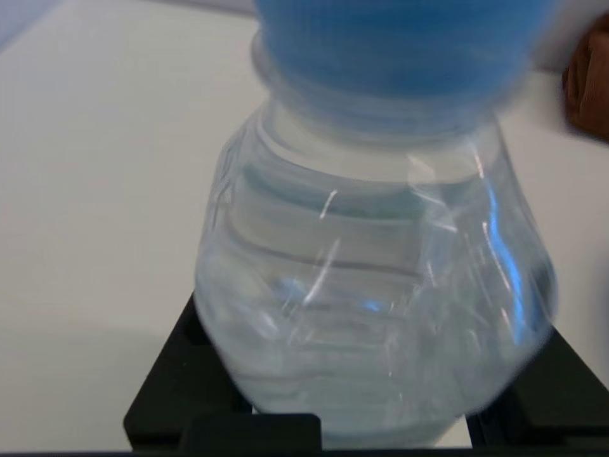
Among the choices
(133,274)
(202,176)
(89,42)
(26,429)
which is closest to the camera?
(26,429)

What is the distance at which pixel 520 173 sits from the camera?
29.2 cm

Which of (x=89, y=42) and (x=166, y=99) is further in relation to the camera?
(x=89, y=42)

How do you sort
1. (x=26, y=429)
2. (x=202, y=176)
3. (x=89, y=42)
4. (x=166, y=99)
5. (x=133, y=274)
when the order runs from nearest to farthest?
(x=26, y=429) → (x=133, y=274) → (x=202, y=176) → (x=166, y=99) → (x=89, y=42)

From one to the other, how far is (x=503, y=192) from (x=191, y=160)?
8.18 inches

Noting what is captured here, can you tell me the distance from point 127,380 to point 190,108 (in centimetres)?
19.1

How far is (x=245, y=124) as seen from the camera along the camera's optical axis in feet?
0.955

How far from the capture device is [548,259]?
240mm

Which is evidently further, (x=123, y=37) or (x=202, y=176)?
(x=123, y=37)

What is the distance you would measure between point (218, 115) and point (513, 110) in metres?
0.247

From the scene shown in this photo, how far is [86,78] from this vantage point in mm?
303

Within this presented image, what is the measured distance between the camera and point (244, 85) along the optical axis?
0.320 metres

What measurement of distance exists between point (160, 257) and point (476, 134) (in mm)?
245

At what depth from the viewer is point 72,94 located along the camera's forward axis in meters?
0.289

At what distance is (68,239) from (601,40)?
41.1 cm

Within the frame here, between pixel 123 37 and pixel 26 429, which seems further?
pixel 123 37

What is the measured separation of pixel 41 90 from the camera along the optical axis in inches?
11.32

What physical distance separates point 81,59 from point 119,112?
7.5cm

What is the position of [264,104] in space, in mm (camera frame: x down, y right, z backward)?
(-93, -30, -308)

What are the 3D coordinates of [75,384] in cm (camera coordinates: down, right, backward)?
(6.5, -9.6, -17.2)

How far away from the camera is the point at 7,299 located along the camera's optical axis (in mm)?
192

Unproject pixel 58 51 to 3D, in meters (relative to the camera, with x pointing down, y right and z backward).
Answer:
(-0.136, -0.188, -0.319)

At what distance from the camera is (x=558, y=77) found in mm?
383
